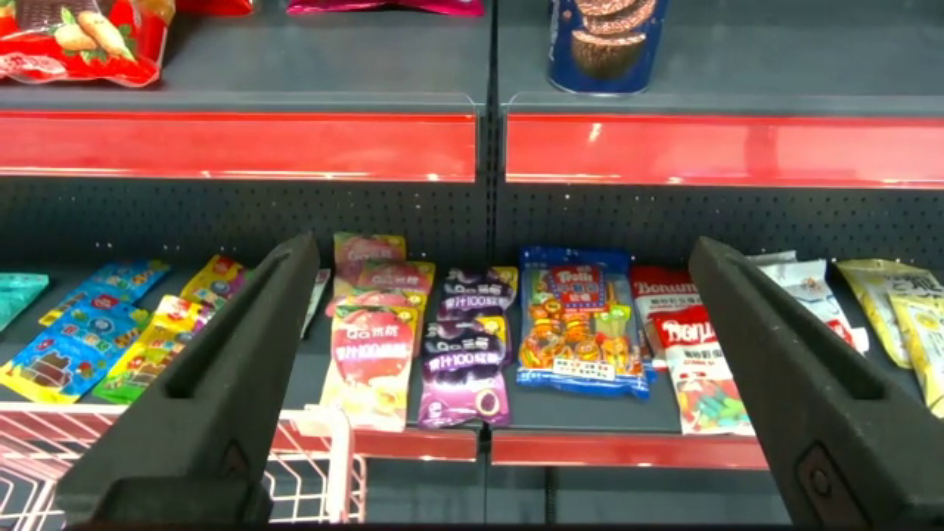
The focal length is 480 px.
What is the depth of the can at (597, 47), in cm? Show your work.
Actual size ≈ 6.0 cm
Edge pixels: (550, 47), (655, 47)
Apparent size = 655 - 550 = 105 px
Depth = focal length * actual size / apparent size = 480 * 6.0 / 105 = 27.4 cm
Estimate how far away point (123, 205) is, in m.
0.700
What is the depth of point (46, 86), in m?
0.314
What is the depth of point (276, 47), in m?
0.356
